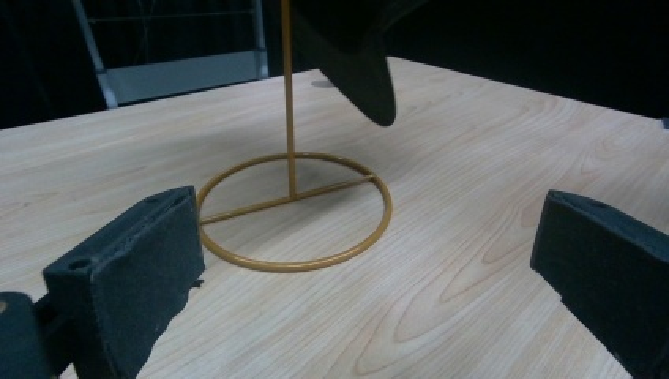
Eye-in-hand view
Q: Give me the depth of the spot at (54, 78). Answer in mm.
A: 1429 millimeters
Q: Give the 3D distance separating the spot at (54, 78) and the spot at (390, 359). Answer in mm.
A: 1830 millimeters
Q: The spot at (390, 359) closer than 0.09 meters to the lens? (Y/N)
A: N
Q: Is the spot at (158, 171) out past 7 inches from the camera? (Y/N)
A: Y
